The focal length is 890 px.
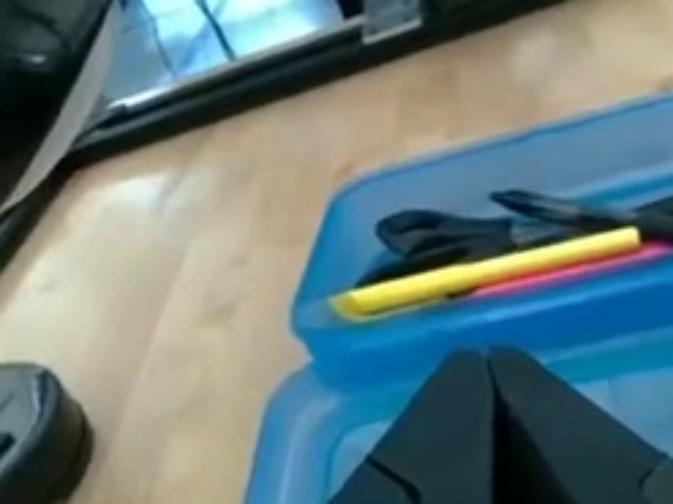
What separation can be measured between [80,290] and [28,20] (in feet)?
0.92

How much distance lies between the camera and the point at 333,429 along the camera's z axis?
32.7 centimetres

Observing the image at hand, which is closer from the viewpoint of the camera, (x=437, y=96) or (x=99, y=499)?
(x=99, y=499)

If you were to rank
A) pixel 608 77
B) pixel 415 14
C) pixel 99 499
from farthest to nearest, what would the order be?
pixel 415 14 → pixel 608 77 → pixel 99 499

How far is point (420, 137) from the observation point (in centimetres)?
54.5

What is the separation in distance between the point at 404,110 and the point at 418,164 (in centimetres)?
16.8

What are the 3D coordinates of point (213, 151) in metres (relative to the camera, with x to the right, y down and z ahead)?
(-0.090, -0.075, 0.660)

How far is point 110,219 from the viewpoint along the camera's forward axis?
2.047 feet

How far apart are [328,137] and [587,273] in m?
0.30

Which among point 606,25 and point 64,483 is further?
point 606,25

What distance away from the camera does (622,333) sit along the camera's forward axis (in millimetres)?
310

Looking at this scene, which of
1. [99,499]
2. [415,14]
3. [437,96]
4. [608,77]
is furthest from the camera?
[415,14]

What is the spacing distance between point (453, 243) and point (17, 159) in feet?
0.65

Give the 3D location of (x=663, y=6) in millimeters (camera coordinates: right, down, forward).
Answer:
(221, -166, 576)

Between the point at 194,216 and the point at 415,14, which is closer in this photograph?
the point at 194,216

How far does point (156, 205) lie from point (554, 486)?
21.98 inches

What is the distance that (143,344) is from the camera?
45.9 centimetres

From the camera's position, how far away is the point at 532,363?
10.0 centimetres

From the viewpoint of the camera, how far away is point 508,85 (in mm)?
565

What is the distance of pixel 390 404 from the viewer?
1.082ft

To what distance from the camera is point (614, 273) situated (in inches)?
12.07

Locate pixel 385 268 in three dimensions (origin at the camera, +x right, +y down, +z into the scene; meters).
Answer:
(0.023, 0.007, 0.410)

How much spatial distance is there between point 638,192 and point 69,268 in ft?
1.18
